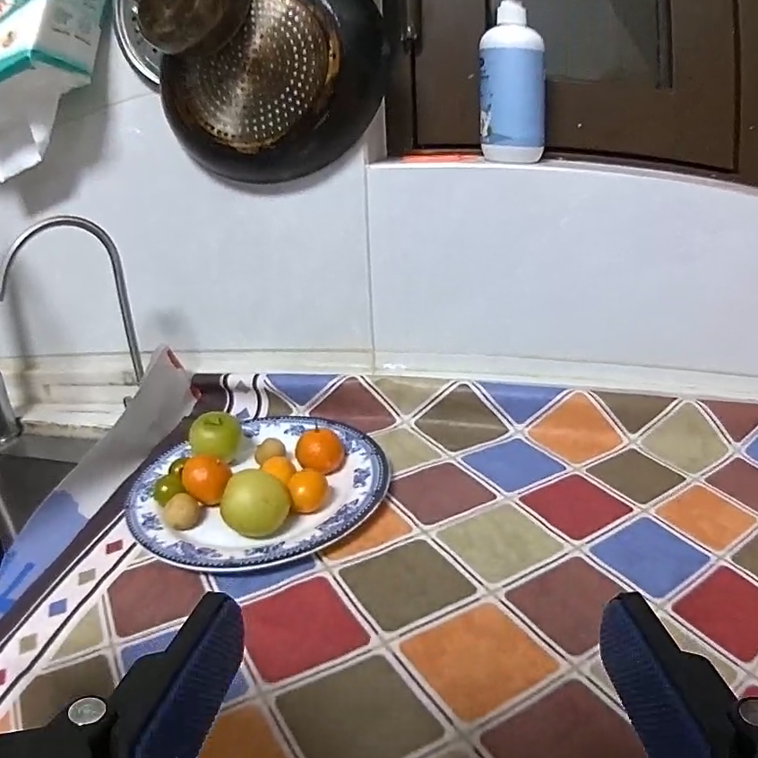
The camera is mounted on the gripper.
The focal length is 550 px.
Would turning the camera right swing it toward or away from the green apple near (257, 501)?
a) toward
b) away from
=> b)
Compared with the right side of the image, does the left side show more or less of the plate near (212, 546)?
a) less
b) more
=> b)
